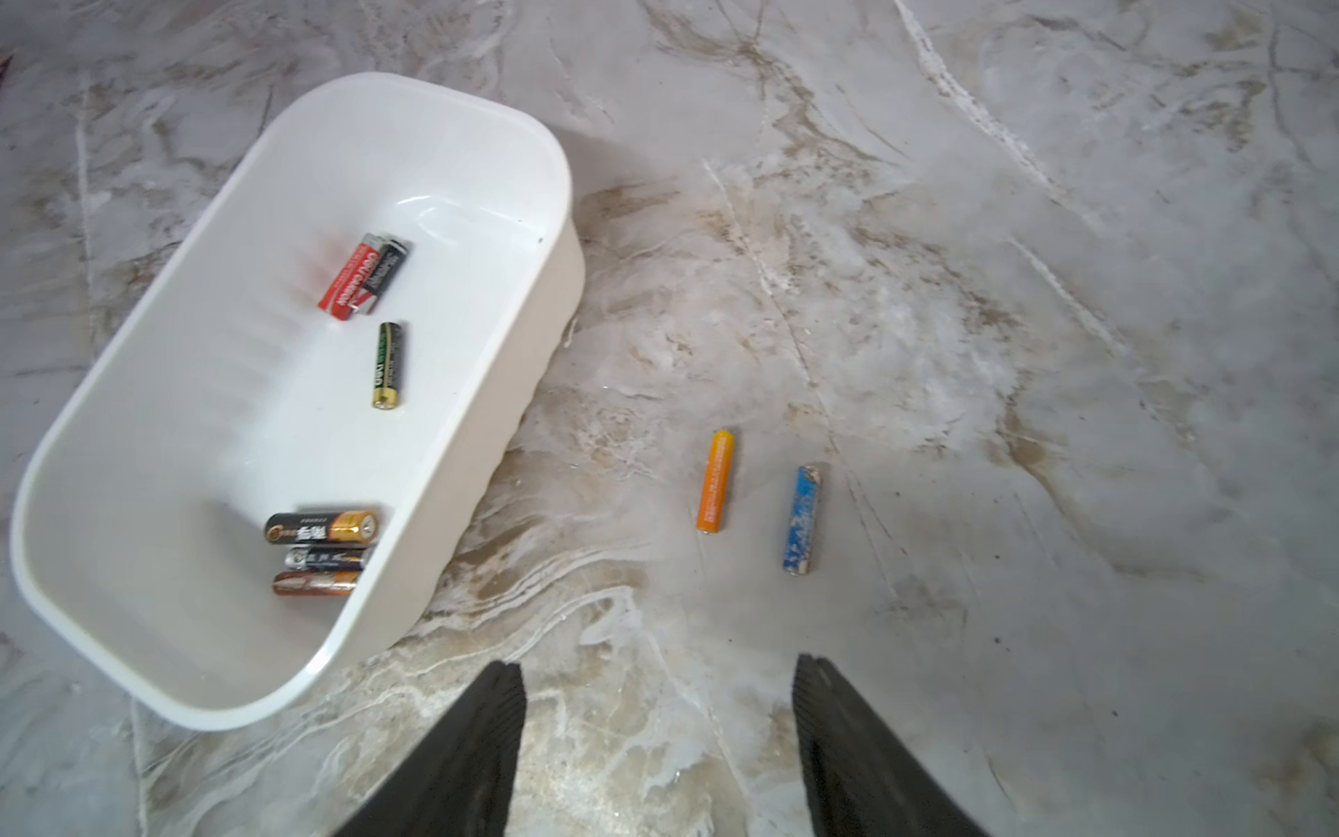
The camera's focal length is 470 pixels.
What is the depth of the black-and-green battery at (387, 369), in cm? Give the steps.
Physical size ≈ 4.4 cm
Edge pixels: (384, 408), (392, 322)
Size in the image = √((392 − 384)² + (408 − 322)²) = 86 px
Depth = focal length × physical size / size in the image = 470 × 4.4 / 86 = 24.0 cm
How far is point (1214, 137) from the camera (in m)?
0.229
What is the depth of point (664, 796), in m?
0.186
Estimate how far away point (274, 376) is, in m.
0.256
